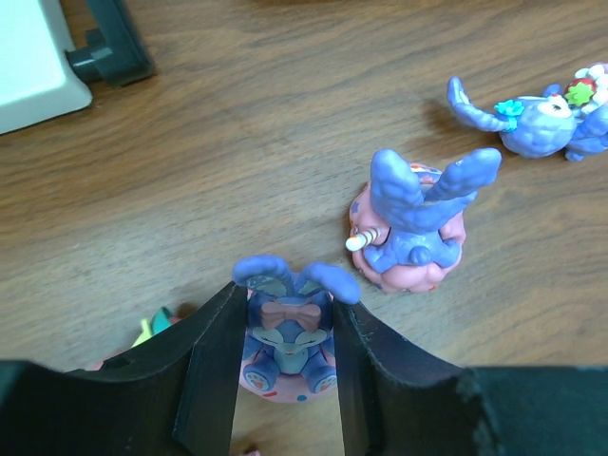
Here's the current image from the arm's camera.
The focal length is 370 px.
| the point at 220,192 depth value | 19.2 cm |
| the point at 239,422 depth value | 18.6 cm |
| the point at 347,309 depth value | 11.3 cm |
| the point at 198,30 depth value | 19.7 cm |
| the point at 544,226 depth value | 20.4 cm |
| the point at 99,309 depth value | 18.4 cm |
